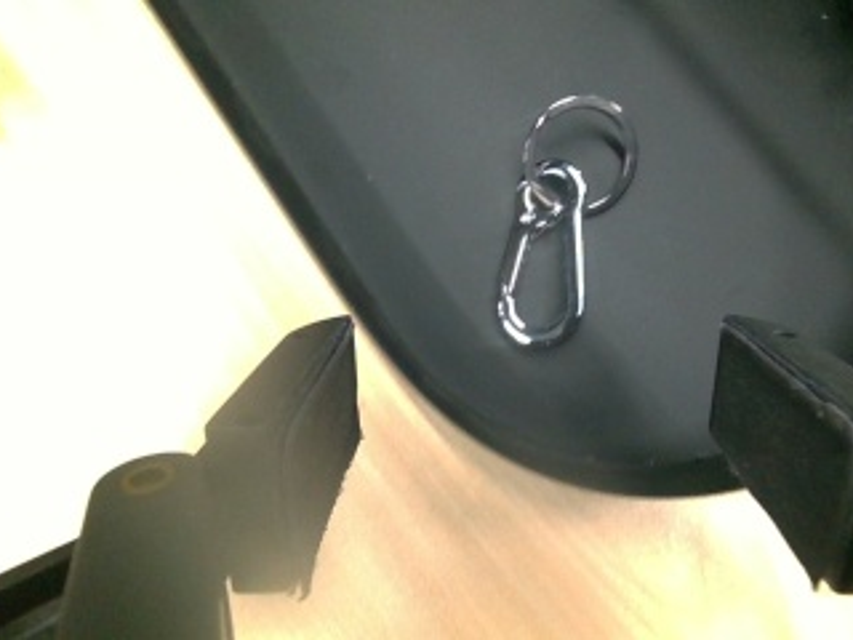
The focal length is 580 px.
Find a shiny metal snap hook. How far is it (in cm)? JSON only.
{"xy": [574, 102], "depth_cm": 15.9}
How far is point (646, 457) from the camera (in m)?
0.153
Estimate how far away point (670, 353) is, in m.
0.155
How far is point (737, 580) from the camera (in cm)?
15.0
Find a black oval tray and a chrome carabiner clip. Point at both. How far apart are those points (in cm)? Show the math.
Black oval tray: at (811, 212), depth ≈ 15.5 cm
Chrome carabiner clip: at (558, 177), depth ≈ 15.8 cm
Difference across the image ≈ 6.8 cm
Depth difference = 15.8 − 15.5 = 0.3 cm
Total distance = √(difference across the image² + depth difference²) = √(6.8² + 0.3²) = 6.8 cm
